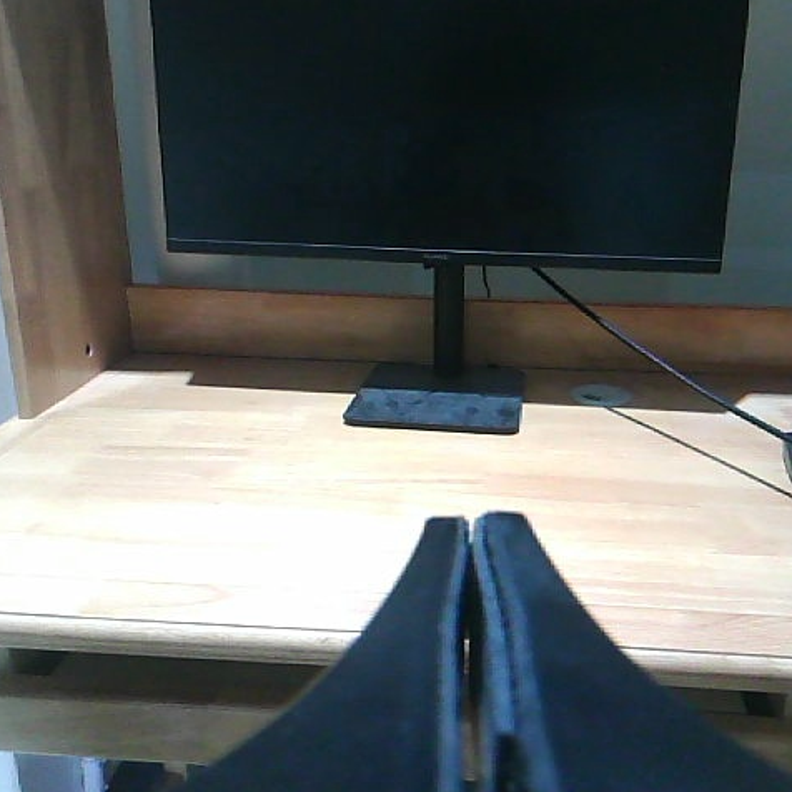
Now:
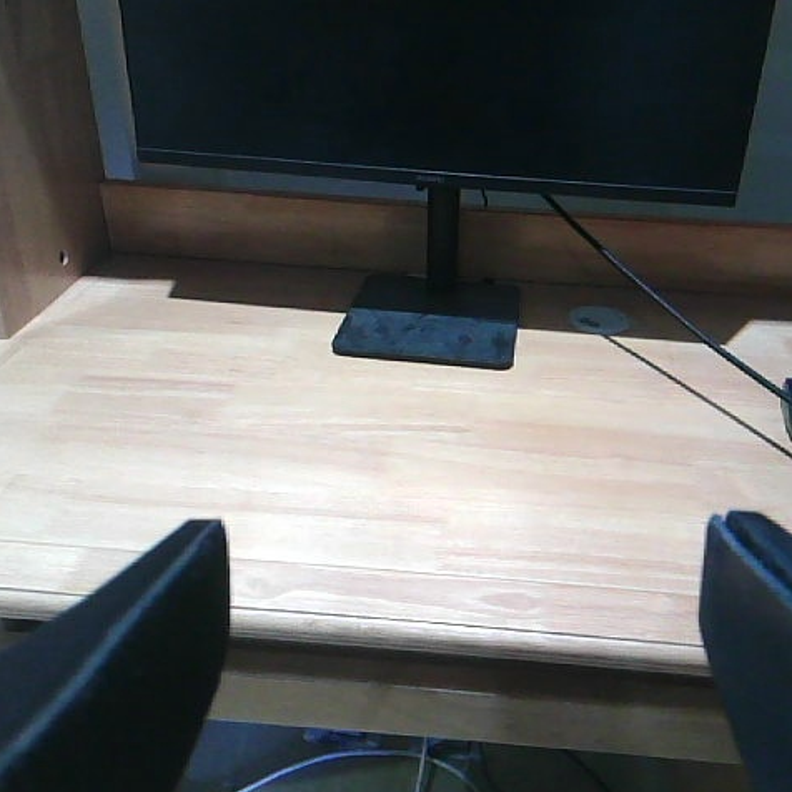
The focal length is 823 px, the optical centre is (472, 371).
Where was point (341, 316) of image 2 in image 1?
[353, 396]
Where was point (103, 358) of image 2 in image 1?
[124, 432]
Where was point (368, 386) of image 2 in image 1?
[379, 449]
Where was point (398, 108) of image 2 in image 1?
[406, 195]
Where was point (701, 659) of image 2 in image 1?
[720, 666]
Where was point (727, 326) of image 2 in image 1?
[726, 396]
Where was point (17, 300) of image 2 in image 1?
[44, 383]
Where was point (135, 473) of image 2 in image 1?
[152, 520]
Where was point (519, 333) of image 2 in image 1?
[524, 407]
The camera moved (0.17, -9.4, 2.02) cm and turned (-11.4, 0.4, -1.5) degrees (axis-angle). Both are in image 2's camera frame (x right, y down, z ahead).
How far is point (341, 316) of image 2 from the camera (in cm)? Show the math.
In image 1: (353, 396)
Lens distortion: small
Without the rotation = (353, 396) rotated by (11.4, -0.4, 1.5) degrees = (347, 228)
Shift in y = 228 - 316 = -88 px
Pixels from centre = 228 - 371 = -143 px
Depth = (focal length * move down - pixels from centre * move ahead) / shift = (823 * (-9.4) - (-143) * 2.02) / (-88) = (-7736.2 - (-288.86)) / (-88) = -7447.34 / (-88) = 84.6 cm
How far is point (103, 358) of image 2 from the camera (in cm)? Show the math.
In image 1: (124, 432)
Lens distortion: small
Without the rotation = (124, 432) rotated by (11.4, -0.4, 1.5) degrees = (116, 258)
Shift in y = 258 - 358 = -100 px
Pixels from centre = 258 - 371 = -113 px
Depth = (focal length * move down - pixels from centre * move ahead) / shift = (823 * (-9.4) - (-113) * 2.02) / (-100) = (-7736.2 - (-228.26)) / (-100) = -7507.94 / (-100) = 75.1 cm
